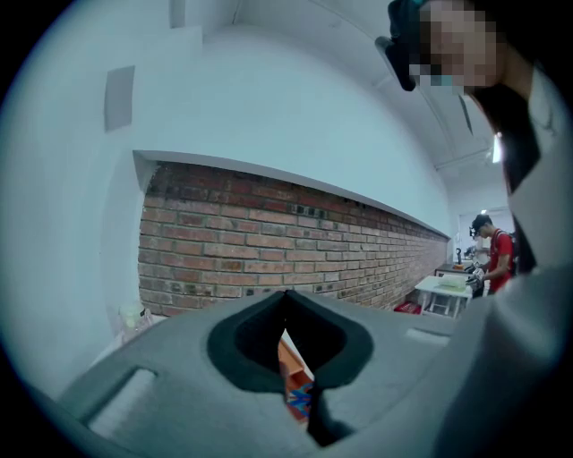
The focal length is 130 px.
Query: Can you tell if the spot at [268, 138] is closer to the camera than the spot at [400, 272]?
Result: Yes.
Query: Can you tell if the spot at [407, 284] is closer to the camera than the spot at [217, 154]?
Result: No.
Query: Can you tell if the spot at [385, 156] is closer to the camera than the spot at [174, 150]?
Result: No.
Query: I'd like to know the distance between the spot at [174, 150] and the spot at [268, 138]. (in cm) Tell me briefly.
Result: Straight line: 35.9cm.
